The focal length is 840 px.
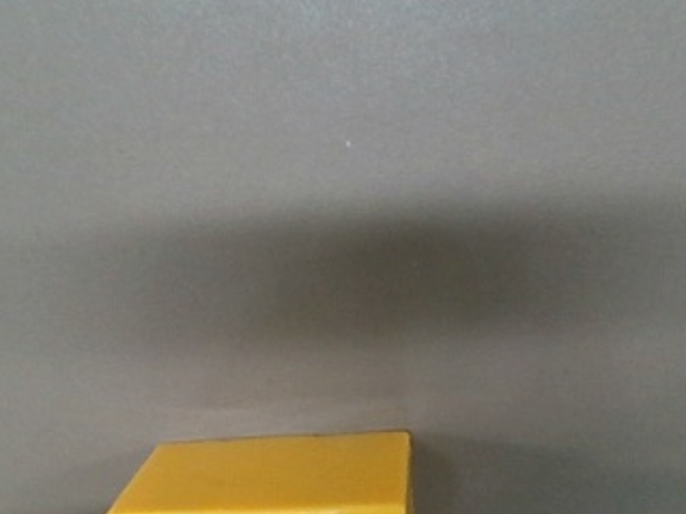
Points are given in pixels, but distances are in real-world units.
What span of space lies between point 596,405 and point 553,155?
0.059 meters

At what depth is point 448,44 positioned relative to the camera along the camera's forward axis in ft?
0.587

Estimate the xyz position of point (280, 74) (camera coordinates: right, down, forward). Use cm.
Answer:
(-1.4, -3.9, 18.3)

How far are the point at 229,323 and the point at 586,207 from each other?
0.085 meters

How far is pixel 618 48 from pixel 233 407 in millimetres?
118

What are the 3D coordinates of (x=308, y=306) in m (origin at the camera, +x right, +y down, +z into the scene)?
(-0.008, 0.012, 0.193)

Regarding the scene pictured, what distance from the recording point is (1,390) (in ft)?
0.668

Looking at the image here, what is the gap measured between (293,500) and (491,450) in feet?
0.171

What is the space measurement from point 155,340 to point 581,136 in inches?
4.24

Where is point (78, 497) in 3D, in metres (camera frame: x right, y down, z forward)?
(-0.068, 0.062, 0.209)

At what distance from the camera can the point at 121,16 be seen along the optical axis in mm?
183

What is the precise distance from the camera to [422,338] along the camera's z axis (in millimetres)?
193

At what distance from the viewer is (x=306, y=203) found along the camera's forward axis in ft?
0.618

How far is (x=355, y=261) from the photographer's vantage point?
190 mm

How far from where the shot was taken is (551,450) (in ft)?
0.645

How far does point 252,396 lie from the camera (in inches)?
7.85

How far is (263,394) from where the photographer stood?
199 millimetres

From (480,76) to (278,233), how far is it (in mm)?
56
